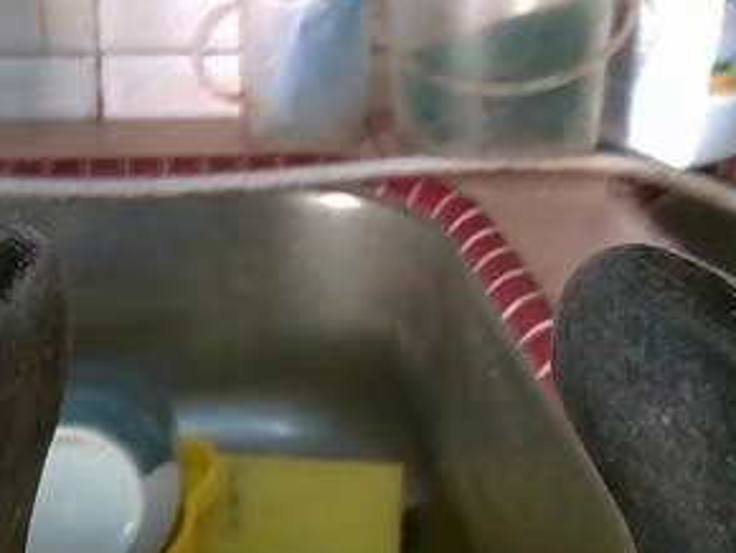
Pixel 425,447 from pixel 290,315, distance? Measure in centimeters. 9.4
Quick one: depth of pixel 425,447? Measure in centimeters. 49.4
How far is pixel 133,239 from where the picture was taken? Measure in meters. 0.497
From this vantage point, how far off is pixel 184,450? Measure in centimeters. 46.6
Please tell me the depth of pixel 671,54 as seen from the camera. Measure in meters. 0.506
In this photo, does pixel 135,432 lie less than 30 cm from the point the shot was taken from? no
